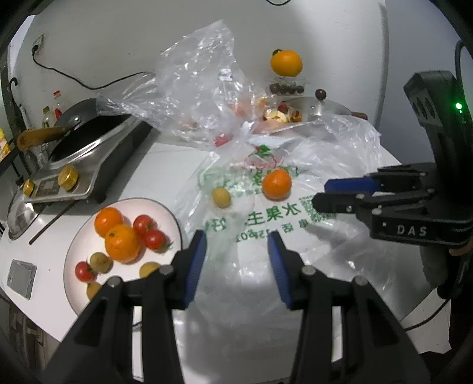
> When painting this scene from back to front, would the small yellow fruit near 221,197 be painted before the steel lid?
no
> Which side of the photo, bottom or top, should a crop start from so that the small yellow fruit near 221,197 disappears before the steel lid?
bottom
> Picture this frame reflected across its horizontal center line. On which side of the steel lid, right or left, does the small yellow fruit near 221,197 land?
left
> In a Ken Burns effect going from the steel lid to the small yellow fruit near 221,197, does the view drift right or left?
left
